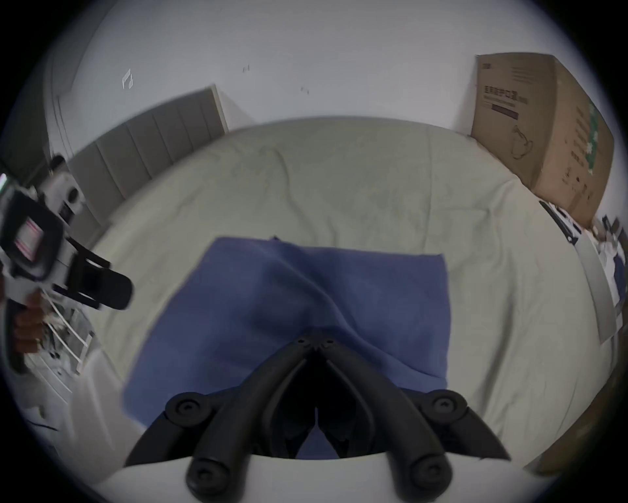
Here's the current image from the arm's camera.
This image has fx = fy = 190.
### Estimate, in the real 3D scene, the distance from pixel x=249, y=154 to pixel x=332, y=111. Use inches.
25.8

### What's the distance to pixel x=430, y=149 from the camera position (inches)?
15.7

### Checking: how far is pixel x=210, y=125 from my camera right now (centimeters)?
84.4

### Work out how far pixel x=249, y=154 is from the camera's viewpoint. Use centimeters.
46.6

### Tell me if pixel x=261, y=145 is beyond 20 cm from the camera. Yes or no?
yes

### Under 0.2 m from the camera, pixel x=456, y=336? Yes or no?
yes

